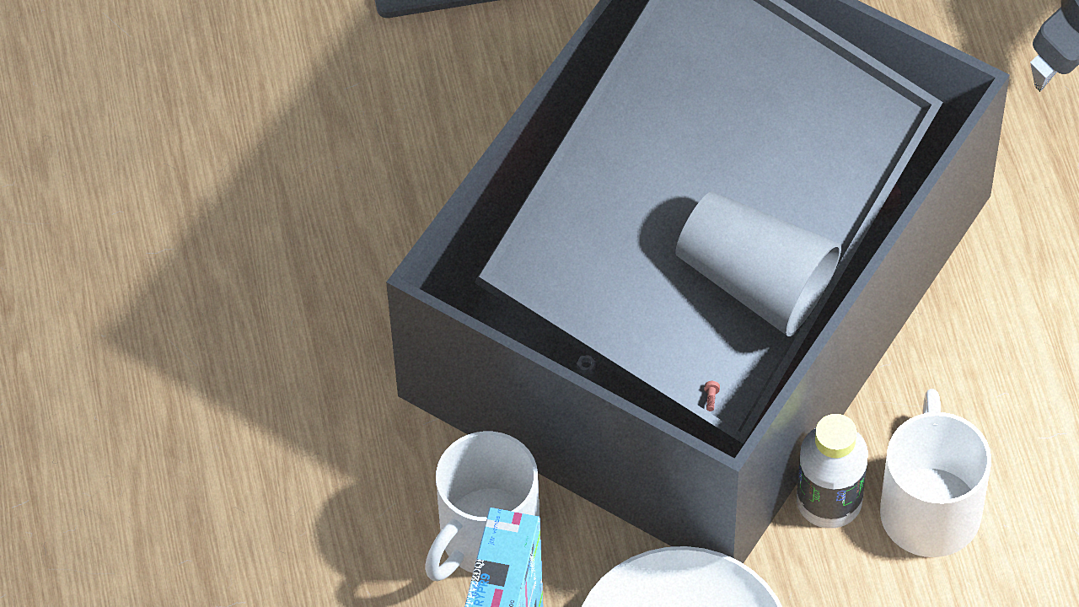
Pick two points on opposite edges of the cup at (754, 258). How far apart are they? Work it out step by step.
Physical span ≈ 6.6 cm
Edges: (734, 296), (776, 217)
Span in the image = sqrt((776 - 734)^2 + (296 - 217)^2) = 89 px
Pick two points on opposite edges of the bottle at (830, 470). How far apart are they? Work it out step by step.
Physical span ≈ 4.8 cm
Edges: (799, 467), (865, 474)
Span in the image = sqrt((865 - 799)^2 + (474 - 467)^2) = 66 px
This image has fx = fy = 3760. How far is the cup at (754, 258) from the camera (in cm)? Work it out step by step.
Distance = focal length * physical span / span in the image = 3760 * 6.6 / 89 = 278.8 cm
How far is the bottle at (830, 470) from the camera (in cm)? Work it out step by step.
Distance = focal length * physical span / span in the image = 3760 * 4.8 / 66 = 273.5 cm
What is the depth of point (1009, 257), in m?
2.952
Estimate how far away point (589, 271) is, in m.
2.795
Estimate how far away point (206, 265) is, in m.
2.962
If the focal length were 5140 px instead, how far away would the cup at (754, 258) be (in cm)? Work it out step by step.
Distance = focal length * physical span / span in the image = 5140 * 6.6 / 89 = 381.2 cm
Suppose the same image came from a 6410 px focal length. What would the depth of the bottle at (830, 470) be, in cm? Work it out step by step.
Distance = focal length * physical span / span in the image = 6410 * 4.8 / 66 = 466.2 cm
